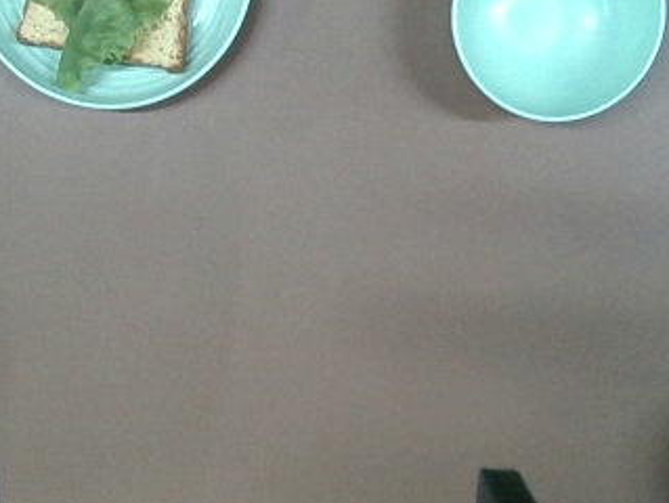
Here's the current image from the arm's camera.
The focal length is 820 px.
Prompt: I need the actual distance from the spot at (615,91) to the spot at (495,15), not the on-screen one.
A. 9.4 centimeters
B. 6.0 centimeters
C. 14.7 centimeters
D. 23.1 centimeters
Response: A.

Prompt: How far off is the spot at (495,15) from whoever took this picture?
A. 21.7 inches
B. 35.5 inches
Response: A.

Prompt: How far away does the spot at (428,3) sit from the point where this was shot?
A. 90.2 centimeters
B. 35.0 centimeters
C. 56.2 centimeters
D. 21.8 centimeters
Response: C.

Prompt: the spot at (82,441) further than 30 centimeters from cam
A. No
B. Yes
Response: B.

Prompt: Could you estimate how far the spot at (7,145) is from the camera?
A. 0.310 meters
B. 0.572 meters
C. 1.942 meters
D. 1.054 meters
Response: B.

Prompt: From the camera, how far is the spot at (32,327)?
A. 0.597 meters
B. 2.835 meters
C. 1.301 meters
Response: A.

